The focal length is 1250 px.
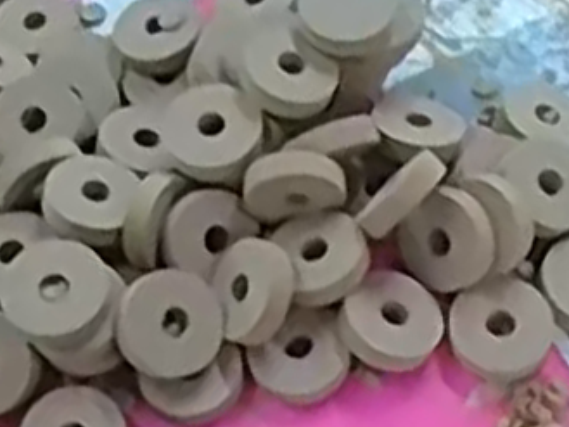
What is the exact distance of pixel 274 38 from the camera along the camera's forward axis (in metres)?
0.442

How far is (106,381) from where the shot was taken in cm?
42.9

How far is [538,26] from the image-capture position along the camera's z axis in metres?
0.506

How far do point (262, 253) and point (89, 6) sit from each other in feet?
0.507

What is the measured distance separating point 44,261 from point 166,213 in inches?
1.77

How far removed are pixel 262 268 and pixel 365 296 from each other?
0.036 metres

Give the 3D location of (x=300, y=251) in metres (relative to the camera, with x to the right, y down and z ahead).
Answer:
(0.005, 0.013, 0.429)

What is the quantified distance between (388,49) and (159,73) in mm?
90

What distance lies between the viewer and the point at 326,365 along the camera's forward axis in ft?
1.376

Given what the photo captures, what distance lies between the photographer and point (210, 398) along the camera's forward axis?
41.4cm

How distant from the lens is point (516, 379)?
0.418 m

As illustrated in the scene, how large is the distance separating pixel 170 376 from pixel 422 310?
8.8cm

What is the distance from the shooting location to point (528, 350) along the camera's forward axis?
0.419 meters

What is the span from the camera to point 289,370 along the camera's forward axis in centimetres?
41.9

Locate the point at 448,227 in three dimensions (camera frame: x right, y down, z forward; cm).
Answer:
(5.6, 0.5, 42.5)

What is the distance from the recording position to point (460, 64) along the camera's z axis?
0.495m

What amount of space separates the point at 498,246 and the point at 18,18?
21.9 centimetres

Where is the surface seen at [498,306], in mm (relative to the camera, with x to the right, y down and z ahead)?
(73, 32, 424)
